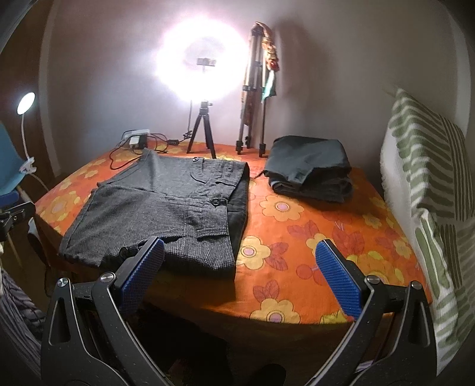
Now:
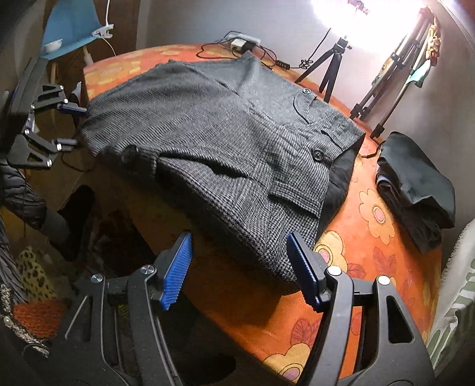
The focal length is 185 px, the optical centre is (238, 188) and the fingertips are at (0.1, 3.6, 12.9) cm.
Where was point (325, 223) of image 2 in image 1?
[239, 234]
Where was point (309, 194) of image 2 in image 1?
[217, 226]
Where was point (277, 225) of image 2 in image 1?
[206, 249]
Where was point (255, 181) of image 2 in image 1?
[187, 236]
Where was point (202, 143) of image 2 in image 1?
[151, 232]
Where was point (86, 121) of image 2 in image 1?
[71, 249]
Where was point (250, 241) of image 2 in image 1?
[195, 260]
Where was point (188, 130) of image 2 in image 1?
[140, 229]
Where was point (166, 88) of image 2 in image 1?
[112, 209]
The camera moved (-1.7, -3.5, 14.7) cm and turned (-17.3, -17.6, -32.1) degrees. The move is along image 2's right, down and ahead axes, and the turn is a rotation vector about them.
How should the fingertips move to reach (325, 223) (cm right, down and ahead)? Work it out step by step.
Match in image 1: (239, 234)
Lens distortion: too large to triangulate
Depth by eye ≈ 19.0 cm
Right of the camera ≈ 10.0 cm
Down from the camera ≈ 4.0 cm
Offset = (right, down, depth) - fingertips = (10.0, 4.0, 19.0) - (0.1, 3.6, 12.9) = (9.9, 0.4, 6.1) cm
Is that point where the fingertips would close? no
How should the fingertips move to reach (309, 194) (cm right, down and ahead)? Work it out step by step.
Match in image 1: (217, 226)
Lens distortion: too large to triangulate
Depth by eye ≈ 18.0 cm
Right of the camera ≈ 7.3 cm
Down from the camera ≈ 0.6 cm
Offset = (right, down, depth) - fingertips = (7.3, 0.6, 18.0) - (0.1, 3.6, 12.9) = (7.2, -3.0, 5.1) cm
Is that point where the fingertips would close? no
